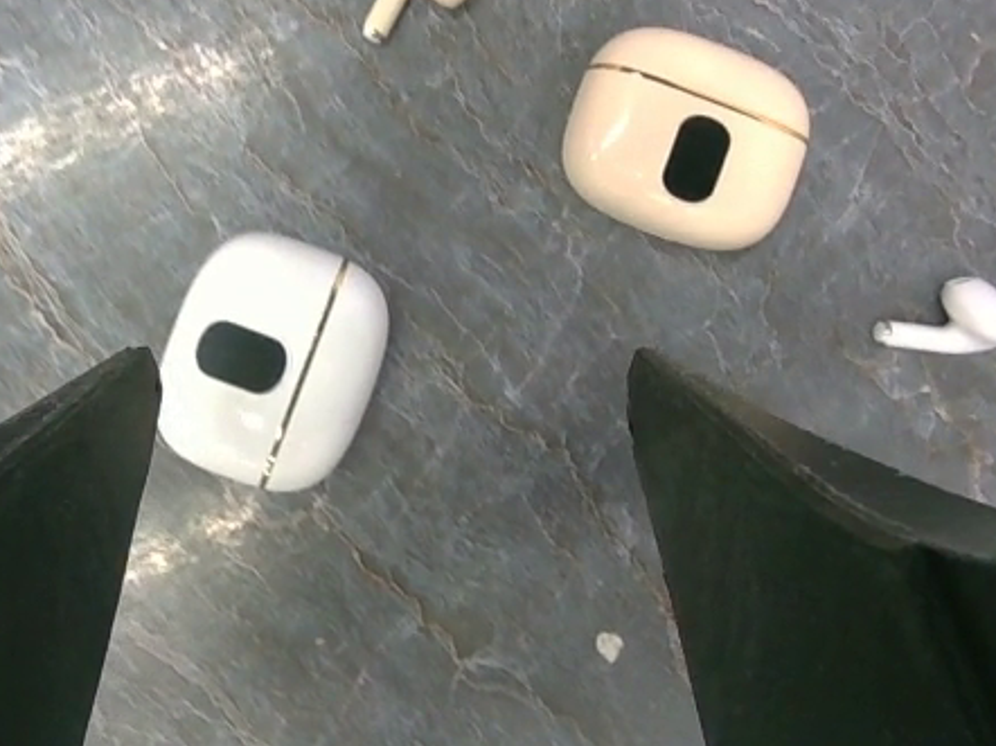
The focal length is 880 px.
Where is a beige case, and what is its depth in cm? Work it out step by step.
Position in the image: (686, 138)
Edges: (574, 100), (796, 177)
Size in pixels = √((796 - 574)² + (177 - 100)²) = 235 px
Real size ≈ 5.2 cm
Depth = focal length × real size / size in pixels = 880 × 5.2 / 235 = 19.5 cm
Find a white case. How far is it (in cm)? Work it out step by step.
Position in the image: (273, 359)
Edges: (232, 478), (310, 245)
Size in pixels = √((310 - 232)² + (478 - 245)²) = 246 px
Real size ≈ 5.2 cm
Depth = focal length × real size / size in pixels = 880 × 5.2 / 246 = 18.6 cm
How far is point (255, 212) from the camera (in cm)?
20.8
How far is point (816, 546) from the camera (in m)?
0.08
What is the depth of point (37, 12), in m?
0.20
